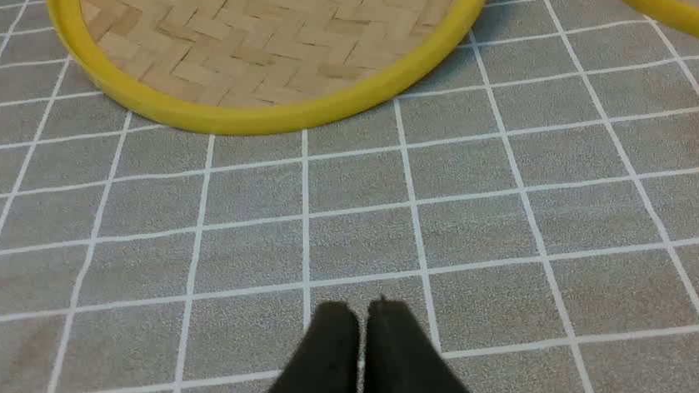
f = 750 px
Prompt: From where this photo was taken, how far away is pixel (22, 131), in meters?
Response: 0.393 m.

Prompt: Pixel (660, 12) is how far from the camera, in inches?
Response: 15.8 in.

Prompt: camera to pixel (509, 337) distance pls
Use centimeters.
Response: 27.2 cm.

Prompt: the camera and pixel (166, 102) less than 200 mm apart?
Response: No.

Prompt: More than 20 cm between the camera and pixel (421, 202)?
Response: Yes.

